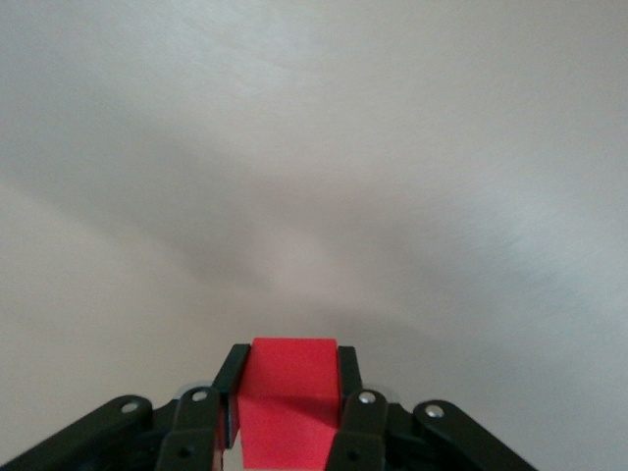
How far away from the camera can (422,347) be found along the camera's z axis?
0.236m

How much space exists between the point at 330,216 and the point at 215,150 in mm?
73

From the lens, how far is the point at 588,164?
0.654 feet

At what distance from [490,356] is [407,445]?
15.5 cm

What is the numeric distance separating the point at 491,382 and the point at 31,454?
236 millimetres

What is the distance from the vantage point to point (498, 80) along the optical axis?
190mm

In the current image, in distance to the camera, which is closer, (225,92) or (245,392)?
(245,392)

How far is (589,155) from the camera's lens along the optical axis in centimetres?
19.8

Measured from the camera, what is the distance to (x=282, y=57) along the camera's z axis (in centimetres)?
19.4

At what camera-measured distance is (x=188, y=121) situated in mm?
206

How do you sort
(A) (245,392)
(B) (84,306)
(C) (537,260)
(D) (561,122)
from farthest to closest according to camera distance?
(B) (84,306)
(C) (537,260)
(D) (561,122)
(A) (245,392)

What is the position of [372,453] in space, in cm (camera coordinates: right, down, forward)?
(1.3, 4.9, 8.6)

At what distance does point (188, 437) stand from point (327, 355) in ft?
0.200

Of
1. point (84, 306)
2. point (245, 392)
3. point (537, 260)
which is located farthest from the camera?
point (84, 306)

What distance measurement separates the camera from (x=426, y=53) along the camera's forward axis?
0.189m

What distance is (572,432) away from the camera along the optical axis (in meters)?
0.248

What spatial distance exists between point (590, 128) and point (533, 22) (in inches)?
2.41

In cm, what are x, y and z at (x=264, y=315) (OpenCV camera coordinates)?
(-3.3, 4.7, 23.7)

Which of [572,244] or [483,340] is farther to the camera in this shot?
[483,340]

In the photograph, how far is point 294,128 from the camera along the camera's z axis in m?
0.203

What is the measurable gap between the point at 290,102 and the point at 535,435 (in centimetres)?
26.2

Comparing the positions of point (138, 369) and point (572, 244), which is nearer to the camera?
point (572, 244)

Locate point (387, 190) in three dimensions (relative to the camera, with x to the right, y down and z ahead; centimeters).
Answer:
(3.9, -2.7, 21.0)
